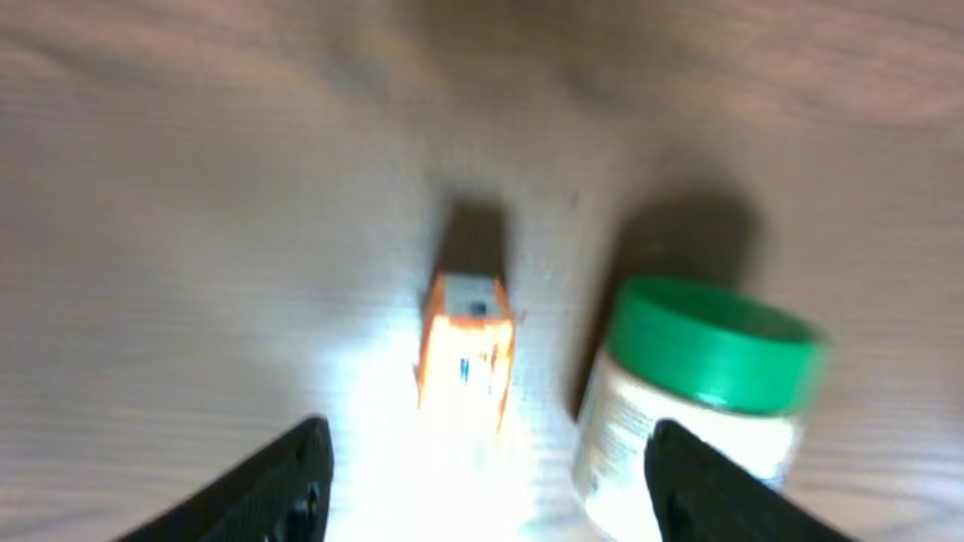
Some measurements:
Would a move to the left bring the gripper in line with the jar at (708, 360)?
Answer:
no
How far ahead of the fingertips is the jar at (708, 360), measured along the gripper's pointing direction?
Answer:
The jar at (708, 360) is 4.3 cm ahead.
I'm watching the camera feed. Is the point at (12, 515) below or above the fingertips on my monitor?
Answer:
The point at (12, 515) appears below the fingertips in the image.
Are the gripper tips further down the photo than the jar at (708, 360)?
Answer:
Yes.
